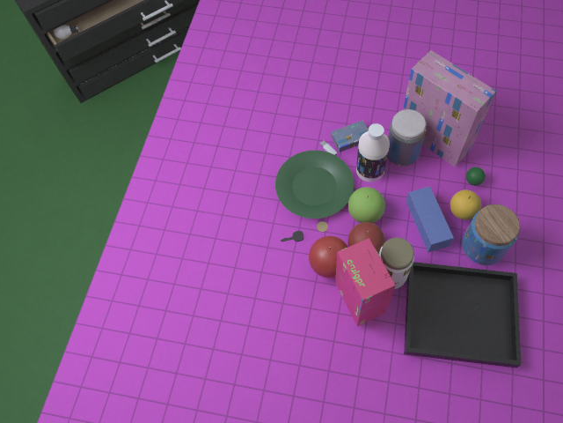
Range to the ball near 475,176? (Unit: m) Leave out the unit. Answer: 1.13
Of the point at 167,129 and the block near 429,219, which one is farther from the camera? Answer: point at 167,129
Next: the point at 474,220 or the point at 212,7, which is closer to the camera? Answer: point at 474,220
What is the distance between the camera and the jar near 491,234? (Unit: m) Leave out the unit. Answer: 0.99
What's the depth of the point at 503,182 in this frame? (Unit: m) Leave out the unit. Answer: 1.16
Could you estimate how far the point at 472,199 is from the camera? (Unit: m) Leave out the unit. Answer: 1.09
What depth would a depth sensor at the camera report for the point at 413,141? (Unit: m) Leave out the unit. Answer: 1.11
